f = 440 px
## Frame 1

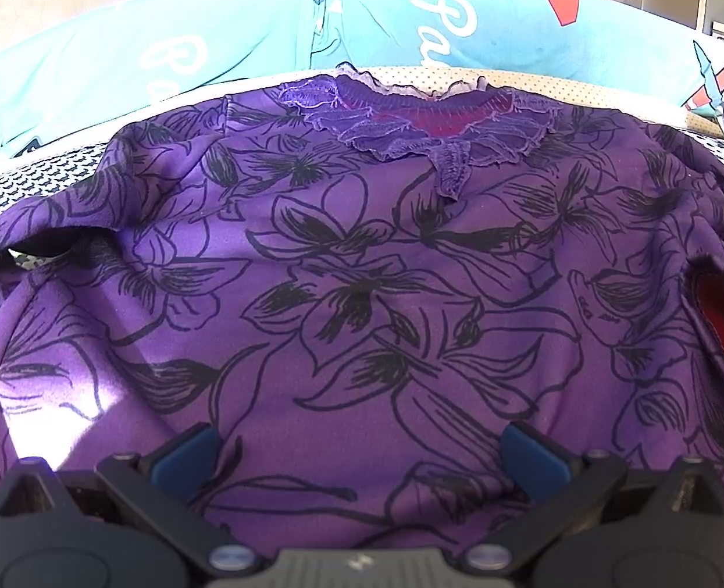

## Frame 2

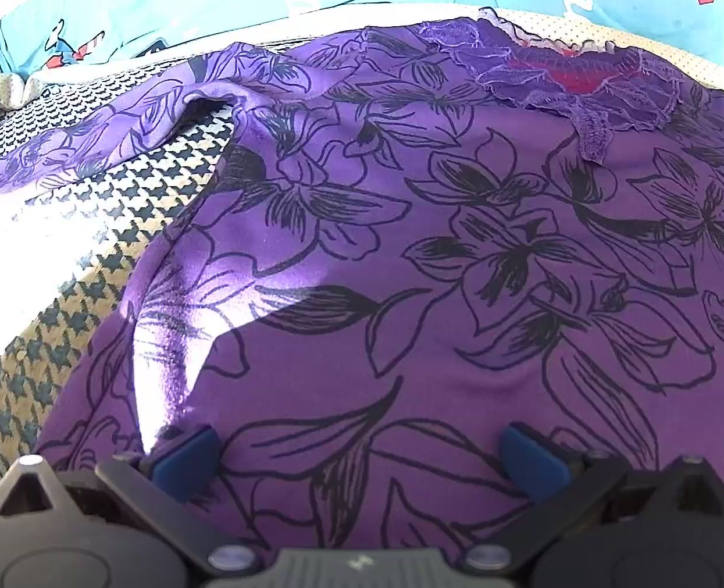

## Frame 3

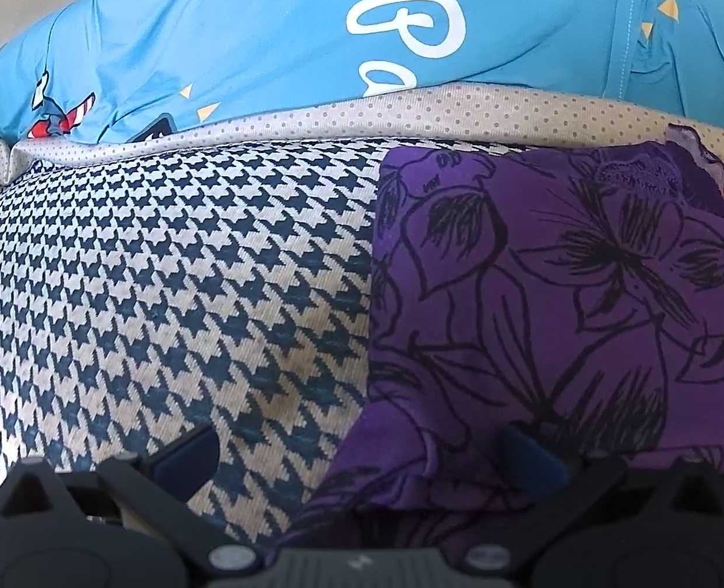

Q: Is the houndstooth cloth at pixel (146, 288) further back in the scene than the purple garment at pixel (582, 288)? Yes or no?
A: yes
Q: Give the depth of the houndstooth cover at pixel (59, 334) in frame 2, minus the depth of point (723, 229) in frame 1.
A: -0.035 m
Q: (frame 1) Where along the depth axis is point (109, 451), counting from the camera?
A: about 0.132 m
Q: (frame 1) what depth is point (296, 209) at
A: about 0.253 m
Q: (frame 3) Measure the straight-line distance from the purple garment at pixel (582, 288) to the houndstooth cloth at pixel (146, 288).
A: about 0.217 m
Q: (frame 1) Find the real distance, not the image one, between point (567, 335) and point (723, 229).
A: about 0.186 m
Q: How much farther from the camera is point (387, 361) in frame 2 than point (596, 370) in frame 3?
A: 0.031 m
